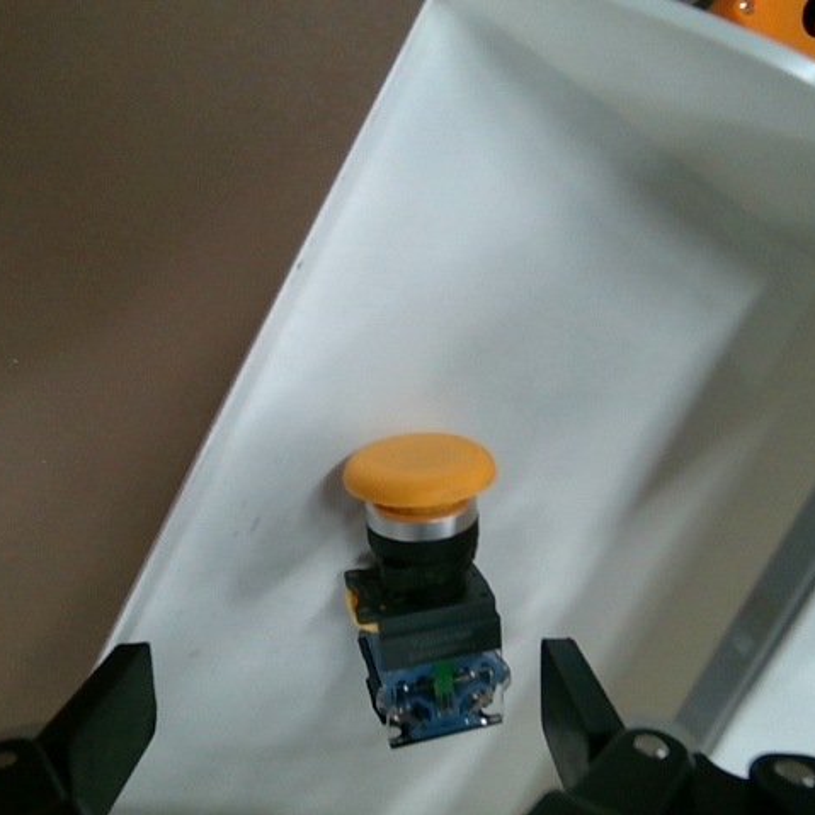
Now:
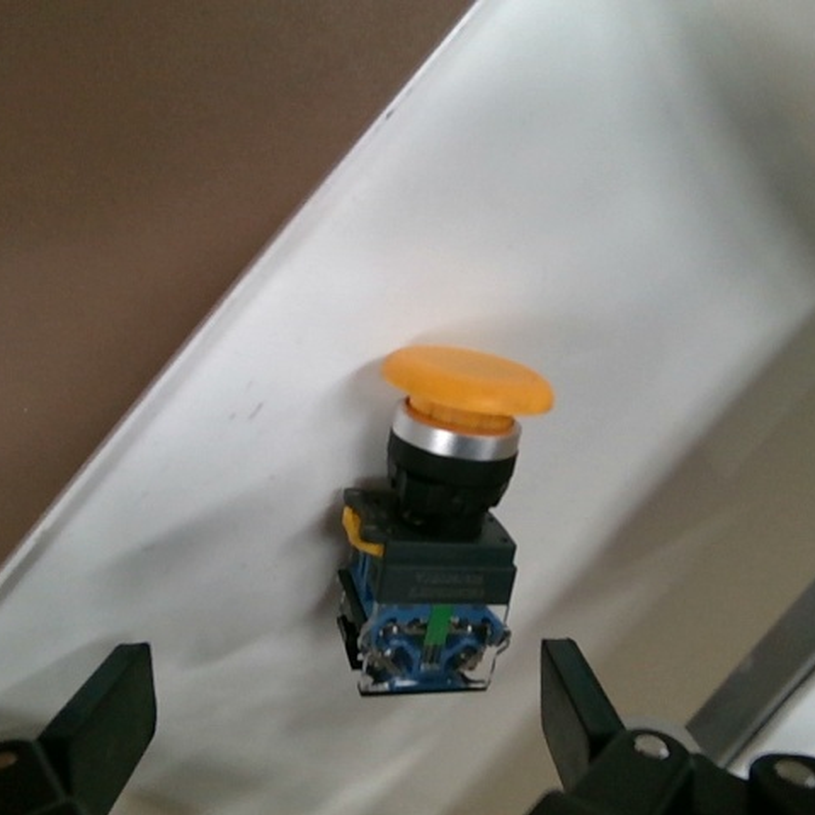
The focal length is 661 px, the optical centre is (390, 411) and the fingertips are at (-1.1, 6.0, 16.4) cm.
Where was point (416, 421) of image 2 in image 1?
[381, 516]
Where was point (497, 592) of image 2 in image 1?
[488, 640]
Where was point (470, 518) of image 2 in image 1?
[447, 584]
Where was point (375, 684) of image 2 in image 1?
[402, 736]
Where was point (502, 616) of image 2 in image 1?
[498, 659]
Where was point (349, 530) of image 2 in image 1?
[350, 611]
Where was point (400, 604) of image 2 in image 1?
[404, 669]
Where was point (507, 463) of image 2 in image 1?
[469, 532]
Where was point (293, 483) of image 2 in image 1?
[301, 575]
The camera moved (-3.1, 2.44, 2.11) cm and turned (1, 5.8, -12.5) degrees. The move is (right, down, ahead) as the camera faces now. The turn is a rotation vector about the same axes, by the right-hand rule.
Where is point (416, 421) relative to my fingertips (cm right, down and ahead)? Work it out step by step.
Same point in image 1: (381, 516)
Lens distortion: small
Without the rotation = (381, 516) rotated by (-1, -5.8, 12.5) degrees = (290, 517)
Parallax in x = 290 − 416 = -126 px
Pixels from centre = 290 − 390 = -100 px
Depth = (focal length × move right − pixels from centre × move ahead) ÷ parallax = (661 × (-3.1) − (-100) × 2.11) ÷ (-126) = (-2049.1 − (-211)) ÷ (-126) = -1838.1 ÷ (-126) = 14.6 cm
Right of the camera = (x − centre x) × depth ÷ focal length = (416 − 390) × 14.6 ÷ 661 = 0.6 cm
Down from the camera = (y − centre y) × depth ÷ focal length = (421 − 411) × 14.6 ÷ 661 = 0.2 cm
From the fingertips = (right, down, depth) − fingertips = (0.6, 0.2, 14.6) − (-1.1, 6.0, 16.4) = (1.7, -5.8, -1.8) cm
Is that point where the fingertips would close? no
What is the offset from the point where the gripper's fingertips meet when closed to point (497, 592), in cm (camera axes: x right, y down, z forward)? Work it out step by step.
Same point in image 1: (488, 640)
Lens distortion: small
Without the rotation = (488, 640) rotated by (-1, -5.8, 12.5) degrees = (368, 660)
Parallax in x = 368 − 497 = -129 px
Pixels from centre = 368 − 390 = -22 px
Depth = (focal length × move right − pixels from centre × move ahead) ÷ parallax = (661 × (-3.1) − (-22) × 2.11) ÷ (-129) = (-2049.1 − (-46.42)) ÷ (-129) = -2002.68 ÷ (-129) = 15.5 cm
Right of the camera = (x − centre x) × depth ÷ focal length = (497 − 390) × 15.5 ÷ 661 = 2.5 cm
Down from the camera = (y − centre y) × depth ÷ focal length = (592 − 411) × 15.5 ÷ 661 = 4.2 cm
From the fingertips = (right, down, depth) − fingertips = (2.5, 4.2, 15.5) − (-1.1, 6.0, 16.4) = (3.6, -1.8, -0.9) cm
Is that point where the fingertips would close? maybe
